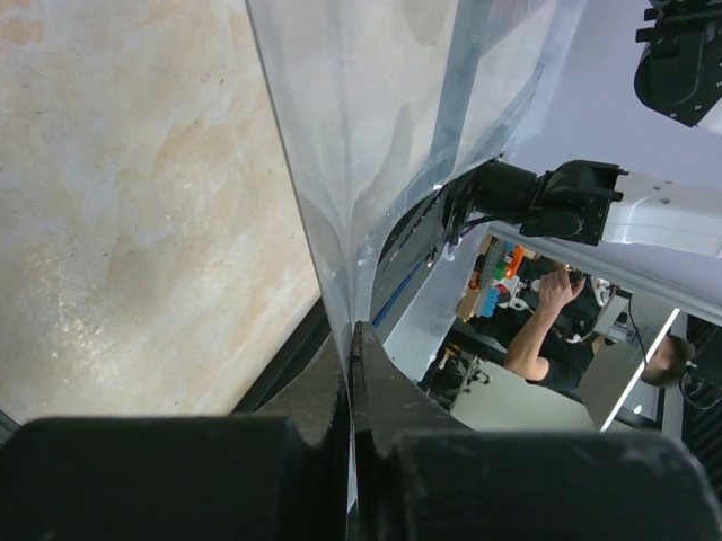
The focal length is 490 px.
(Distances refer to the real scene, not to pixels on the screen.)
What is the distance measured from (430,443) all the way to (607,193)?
52.7 centimetres

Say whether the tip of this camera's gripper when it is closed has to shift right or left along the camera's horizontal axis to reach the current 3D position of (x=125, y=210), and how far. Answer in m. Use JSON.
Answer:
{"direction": "left", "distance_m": 0.058}

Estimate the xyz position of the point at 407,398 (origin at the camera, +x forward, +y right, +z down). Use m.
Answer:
(0.088, 0.008, 0.023)

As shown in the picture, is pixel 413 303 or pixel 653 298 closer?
pixel 413 303

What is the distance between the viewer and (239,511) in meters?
0.030

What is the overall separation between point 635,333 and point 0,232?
114.1cm

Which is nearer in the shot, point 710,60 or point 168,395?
point 168,395

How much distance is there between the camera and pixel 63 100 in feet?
0.315

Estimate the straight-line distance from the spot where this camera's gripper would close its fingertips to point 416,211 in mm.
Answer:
263

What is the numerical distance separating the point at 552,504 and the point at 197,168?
0.133 m

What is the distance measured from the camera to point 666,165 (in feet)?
2.470

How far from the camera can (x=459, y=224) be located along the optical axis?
53.8 centimetres

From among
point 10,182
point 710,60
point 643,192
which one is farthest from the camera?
point 643,192

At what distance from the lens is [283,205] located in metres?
0.197

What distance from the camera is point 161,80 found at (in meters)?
0.116

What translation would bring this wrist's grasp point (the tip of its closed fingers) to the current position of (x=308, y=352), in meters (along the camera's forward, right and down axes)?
(0.124, -0.028, 0.027)

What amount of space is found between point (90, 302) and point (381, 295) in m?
0.295

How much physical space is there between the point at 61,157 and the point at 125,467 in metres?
0.091

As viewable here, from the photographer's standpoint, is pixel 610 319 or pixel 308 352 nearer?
pixel 308 352

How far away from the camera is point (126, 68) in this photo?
0.106 meters

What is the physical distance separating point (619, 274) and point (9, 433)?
931 mm

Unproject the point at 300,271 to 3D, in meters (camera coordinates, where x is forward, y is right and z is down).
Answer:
(0.240, -0.030, 0.000)

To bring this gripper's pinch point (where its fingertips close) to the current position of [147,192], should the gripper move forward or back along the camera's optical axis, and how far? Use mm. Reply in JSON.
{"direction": "back", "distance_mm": 22}

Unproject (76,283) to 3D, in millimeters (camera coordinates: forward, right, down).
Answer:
(118, -70, 3)

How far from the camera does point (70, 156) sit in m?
0.102

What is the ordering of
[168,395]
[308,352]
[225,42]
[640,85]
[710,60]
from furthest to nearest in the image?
[640,85], [710,60], [308,352], [168,395], [225,42]

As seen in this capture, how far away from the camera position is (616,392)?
3.439 ft
